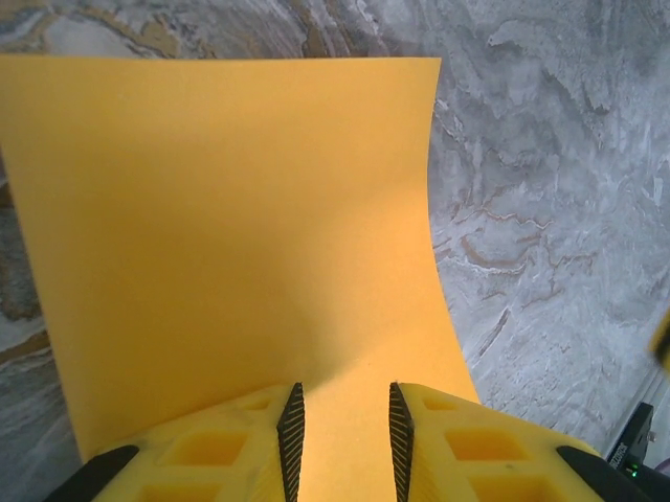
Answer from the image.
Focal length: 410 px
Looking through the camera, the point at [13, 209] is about 55 millimetres away.
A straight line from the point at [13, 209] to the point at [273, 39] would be 51 millimetres long.
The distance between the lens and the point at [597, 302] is 248 millimetres.
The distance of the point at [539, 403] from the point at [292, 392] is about 177 millimetres.
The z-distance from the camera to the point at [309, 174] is 86 millimetres.
